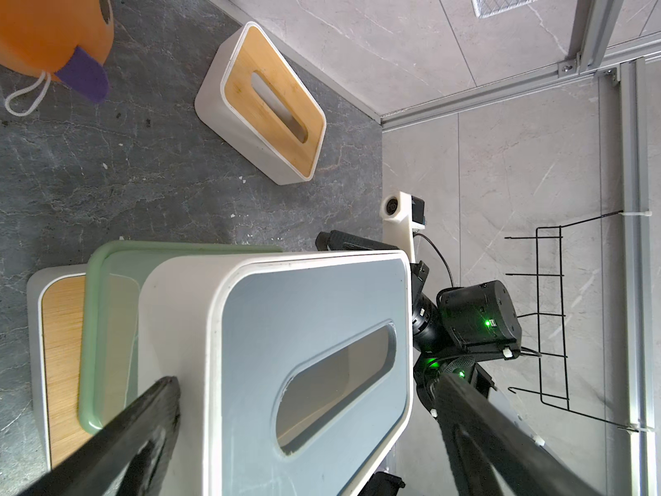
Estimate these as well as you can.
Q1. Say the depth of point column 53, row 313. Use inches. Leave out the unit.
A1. 6.3

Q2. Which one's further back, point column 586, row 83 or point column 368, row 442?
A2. point column 586, row 83

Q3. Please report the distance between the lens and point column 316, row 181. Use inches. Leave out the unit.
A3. 21.0

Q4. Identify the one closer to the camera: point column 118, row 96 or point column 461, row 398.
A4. point column 461, row 398

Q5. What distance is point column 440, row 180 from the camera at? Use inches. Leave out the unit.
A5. 29.6

